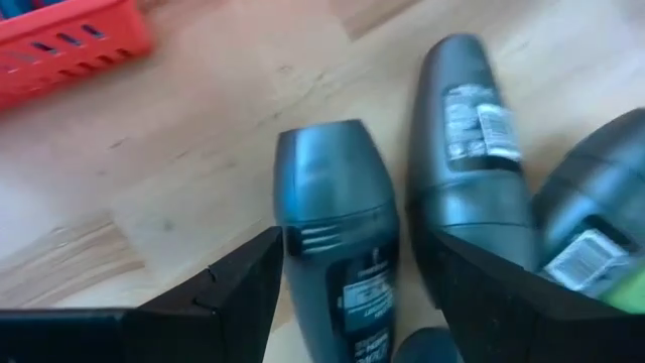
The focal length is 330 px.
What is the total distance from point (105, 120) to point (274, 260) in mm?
110

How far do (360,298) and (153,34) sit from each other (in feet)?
0.48

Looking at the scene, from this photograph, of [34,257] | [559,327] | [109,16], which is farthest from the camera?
[34,257]

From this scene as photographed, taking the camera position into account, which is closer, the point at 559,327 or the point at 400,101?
the point at 559,327

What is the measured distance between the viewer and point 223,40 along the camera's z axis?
0.517ft

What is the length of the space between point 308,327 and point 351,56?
5.23 inches

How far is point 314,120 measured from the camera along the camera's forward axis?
0.17m

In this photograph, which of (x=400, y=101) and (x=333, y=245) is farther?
(x=400, y=101)

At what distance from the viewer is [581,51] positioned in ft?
0.63

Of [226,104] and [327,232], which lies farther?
[226,104]

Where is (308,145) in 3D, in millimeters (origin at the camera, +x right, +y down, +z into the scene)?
(-6, -14, 118)

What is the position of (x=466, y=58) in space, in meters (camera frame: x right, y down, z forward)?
(0.066, -0.058, 0.151)

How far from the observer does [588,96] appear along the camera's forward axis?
0.19 m

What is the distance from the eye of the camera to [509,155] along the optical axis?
0.434ft

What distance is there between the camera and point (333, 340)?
11.5 cm

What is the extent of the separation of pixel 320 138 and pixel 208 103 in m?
0.07

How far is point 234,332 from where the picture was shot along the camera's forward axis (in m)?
0.07

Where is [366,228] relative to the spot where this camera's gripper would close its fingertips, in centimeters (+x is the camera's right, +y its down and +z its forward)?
(0.4, -0.4, 0.4)

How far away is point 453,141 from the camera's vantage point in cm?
13.7

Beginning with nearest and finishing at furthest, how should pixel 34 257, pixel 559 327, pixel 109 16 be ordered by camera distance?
pixel 559 327 < pixel 109 16 < pixel 34 257

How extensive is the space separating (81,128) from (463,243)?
0.524 feet

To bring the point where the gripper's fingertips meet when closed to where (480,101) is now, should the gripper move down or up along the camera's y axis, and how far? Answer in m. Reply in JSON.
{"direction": "up", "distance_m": 0.055}

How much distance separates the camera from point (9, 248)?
0.440ft

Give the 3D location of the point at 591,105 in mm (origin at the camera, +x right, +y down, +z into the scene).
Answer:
(158, -47, 191)

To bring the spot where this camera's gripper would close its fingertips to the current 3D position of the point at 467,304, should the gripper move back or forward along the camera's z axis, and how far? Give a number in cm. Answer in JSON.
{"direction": "back", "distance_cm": 2.9}

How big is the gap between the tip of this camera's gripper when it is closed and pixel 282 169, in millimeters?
37

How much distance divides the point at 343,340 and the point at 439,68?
12.5 cm
